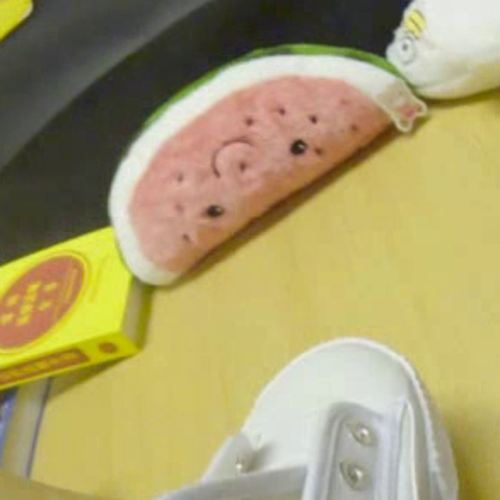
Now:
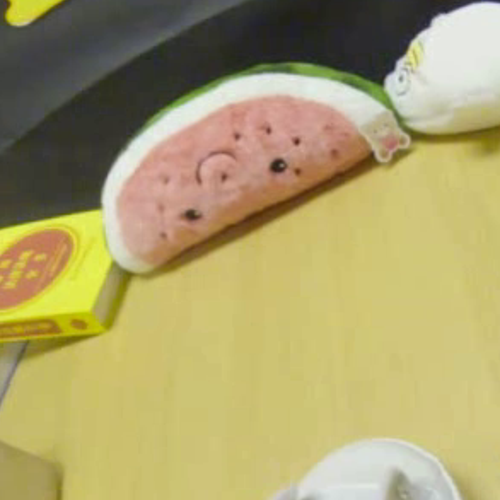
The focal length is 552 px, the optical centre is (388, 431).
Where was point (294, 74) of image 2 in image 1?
[294, 54]
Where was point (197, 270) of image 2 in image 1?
[226, 271]
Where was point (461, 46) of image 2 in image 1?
[462, 8]
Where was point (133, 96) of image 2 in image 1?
[113, 112]
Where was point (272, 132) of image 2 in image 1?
[286, 113]
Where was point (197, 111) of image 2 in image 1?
[199, 103]
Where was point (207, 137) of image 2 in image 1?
[217, 127]
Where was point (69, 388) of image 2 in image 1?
[110, 419]
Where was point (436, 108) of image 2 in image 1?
[450, 70]
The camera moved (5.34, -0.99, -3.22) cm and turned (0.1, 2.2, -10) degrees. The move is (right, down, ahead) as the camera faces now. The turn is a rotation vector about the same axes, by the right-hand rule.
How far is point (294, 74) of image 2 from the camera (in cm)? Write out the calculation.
Same point in image 1: (294, 54)
Lens distortion: too large to triangulate
Estimated depth ≈ 37.4 cm
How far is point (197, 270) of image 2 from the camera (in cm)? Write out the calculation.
Same point in image 1: (226, 271)
Lens distortion: too large to triangulate
Estimated depth ≈ 48.4 cm
